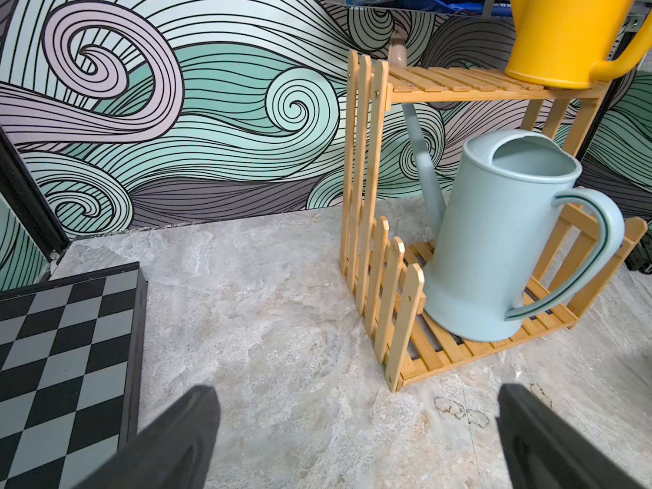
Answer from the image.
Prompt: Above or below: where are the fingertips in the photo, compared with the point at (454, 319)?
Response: below

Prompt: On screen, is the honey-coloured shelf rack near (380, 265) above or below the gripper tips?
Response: above

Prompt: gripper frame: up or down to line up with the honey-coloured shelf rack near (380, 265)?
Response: down

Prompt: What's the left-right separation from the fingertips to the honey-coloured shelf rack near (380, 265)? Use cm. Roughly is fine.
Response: right 3

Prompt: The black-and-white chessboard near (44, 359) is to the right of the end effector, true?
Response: no

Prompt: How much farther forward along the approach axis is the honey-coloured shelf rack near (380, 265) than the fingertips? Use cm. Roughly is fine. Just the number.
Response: 21

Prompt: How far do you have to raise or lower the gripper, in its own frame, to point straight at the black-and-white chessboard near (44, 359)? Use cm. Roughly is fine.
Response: down 15

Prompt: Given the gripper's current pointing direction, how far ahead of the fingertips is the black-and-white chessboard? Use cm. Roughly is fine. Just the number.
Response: 15

